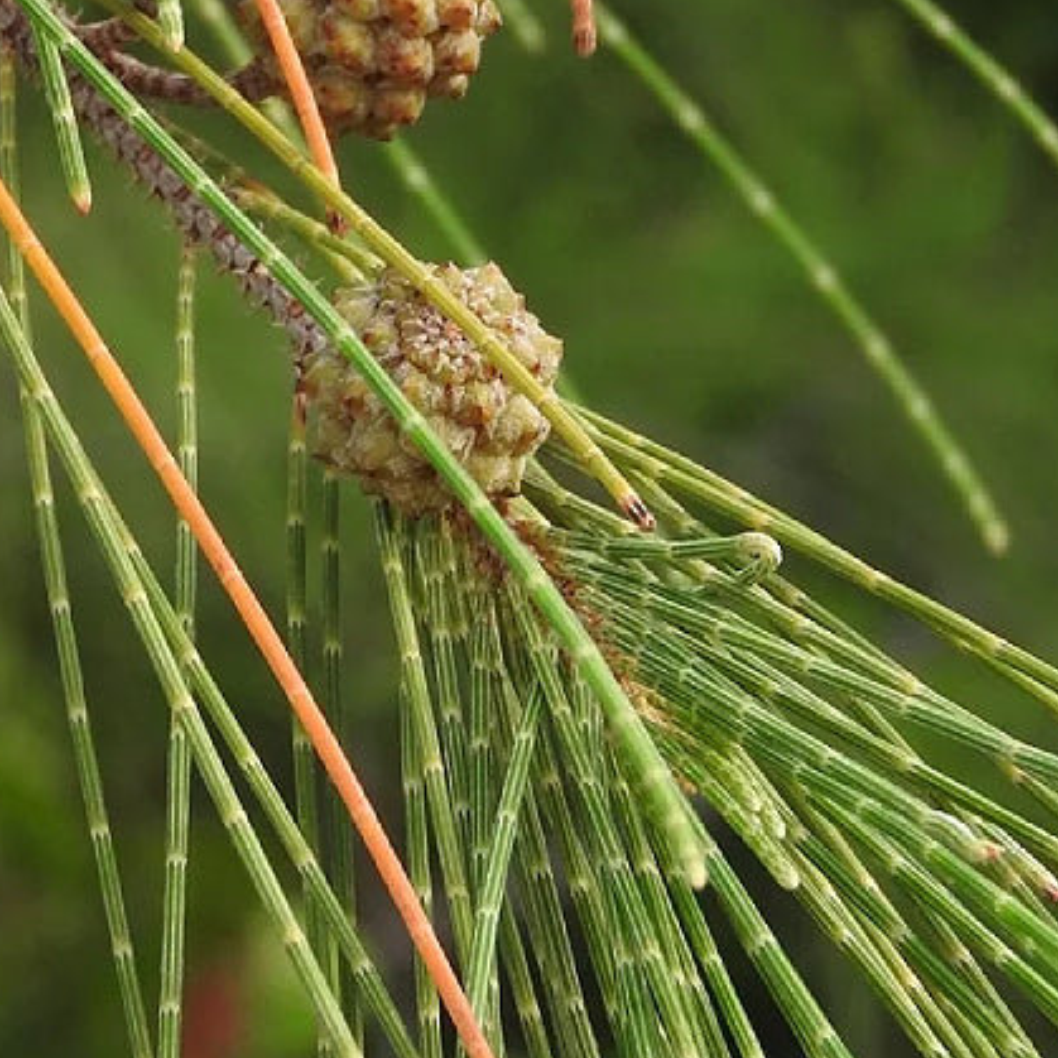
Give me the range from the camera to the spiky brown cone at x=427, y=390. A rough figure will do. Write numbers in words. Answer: nineteen centimetres
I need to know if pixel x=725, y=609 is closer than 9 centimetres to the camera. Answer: no
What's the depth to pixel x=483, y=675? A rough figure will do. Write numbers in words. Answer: nineteen centimetres
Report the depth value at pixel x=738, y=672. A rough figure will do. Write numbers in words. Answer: nineteen centimetres
